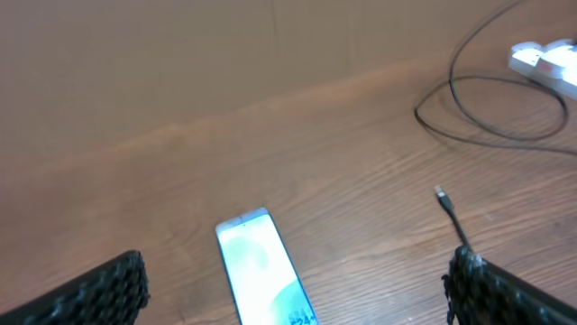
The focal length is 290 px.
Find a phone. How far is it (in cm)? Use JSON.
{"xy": [271, 298], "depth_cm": 31.5}
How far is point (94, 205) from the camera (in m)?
0.45
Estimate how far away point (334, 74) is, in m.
0.62
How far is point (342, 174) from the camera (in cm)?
43.6
